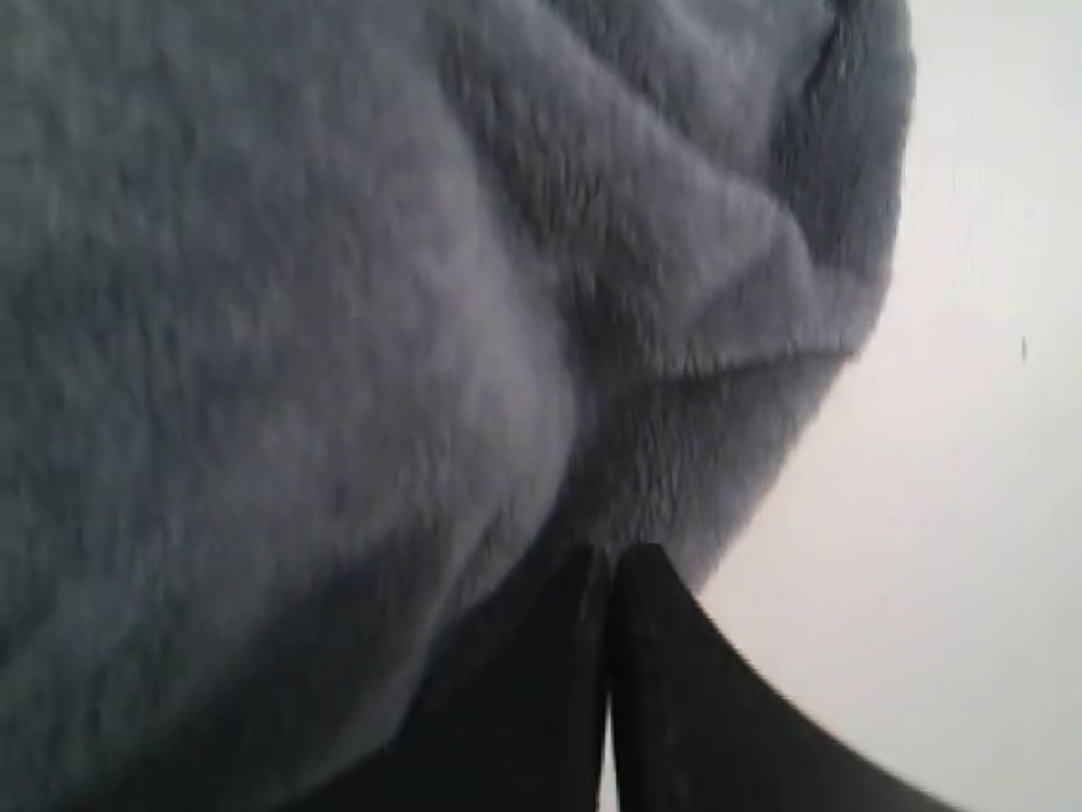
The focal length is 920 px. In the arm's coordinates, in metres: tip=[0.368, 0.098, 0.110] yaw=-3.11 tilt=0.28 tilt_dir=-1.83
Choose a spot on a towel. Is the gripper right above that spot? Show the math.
Towel: pixel (339, 363)
Going straight down, the gripper lands at: (567, 513)
Gap right in the image ≈ -0.038 m
Gap up in the image ≈ 0.036 m
Image right, in the arm's axes = (cos(yaw), sin(yaw)) = (cos(-3.11), sin(-3.11)) = (-1.000, -0.032)
Image up, in the arm's axes = (-sin(yaw), cos(yaw)) = (0.032, -1.000)
Move = gap right * image right + gap up * image up = -0.038 * (-1.000, -0.032) + 0.036 * (0.032, -1.000) = (0.039, -0.035) m
New position = tip + move = (0.368, 0.098) + (0.039, -0.035) = (0.407, 0.063) m
Distance to move = sqrt(0.039^2 + (-0.035)^2) = 0.052 m
Lined up (within 0.02 m)? 0.052 >= 0.02, so no
